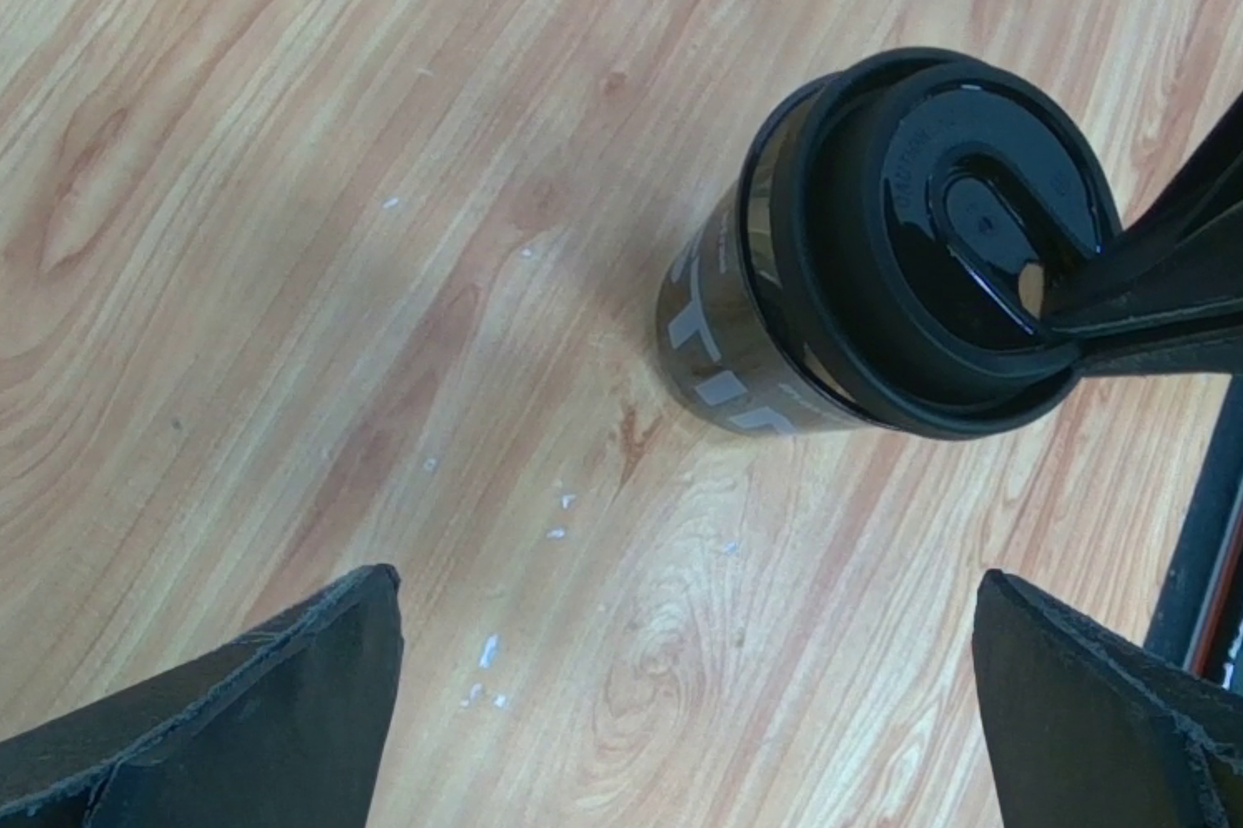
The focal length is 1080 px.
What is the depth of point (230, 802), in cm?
9.4
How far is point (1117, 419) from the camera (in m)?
0.398
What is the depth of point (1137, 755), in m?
0.094
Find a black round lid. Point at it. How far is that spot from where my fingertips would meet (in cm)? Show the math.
Where the fingertips would meet: at (686, 607), depth ≈ 14.9 cm
Black round lid: at (938, 173), depth ≈ 22.9 cm
Ahead = object depth − fingertip depth = 22.9 − 14.9 = 8.0 cm
Right of the fingertips ≈ 5.3 cm
Down from the fingertips ≈ -8.2 cm
Straight-line distance = √(ahead² + right² + down²) = √(8.0² + 5.3² + (-8.2)²) = 12.6 cm
